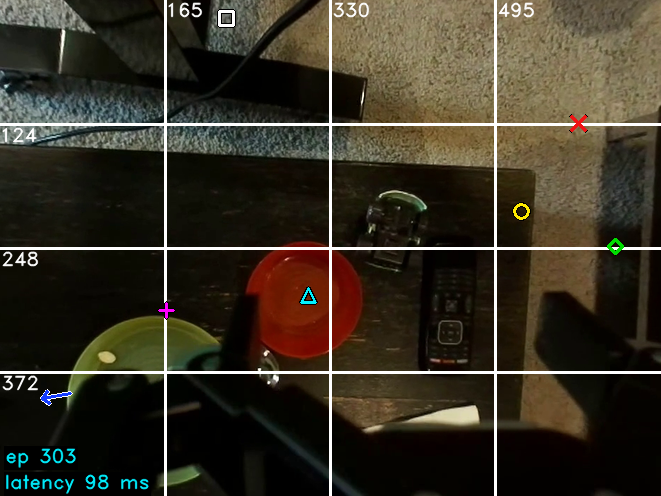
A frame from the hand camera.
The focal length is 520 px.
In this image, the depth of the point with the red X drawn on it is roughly 40.3 in.
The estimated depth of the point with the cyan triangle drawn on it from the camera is 22.4 in.
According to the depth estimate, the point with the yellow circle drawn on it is 23.1 in from the camera.
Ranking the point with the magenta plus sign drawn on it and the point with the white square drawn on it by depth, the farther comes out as the point with the white square drawn on it.
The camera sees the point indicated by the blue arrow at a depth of 21.8 in.
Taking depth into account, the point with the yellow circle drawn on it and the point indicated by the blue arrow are 22.4 in apart.
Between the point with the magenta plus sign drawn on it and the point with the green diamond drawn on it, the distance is 34.6 in.
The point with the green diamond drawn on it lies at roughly 40.9 in from the camera.
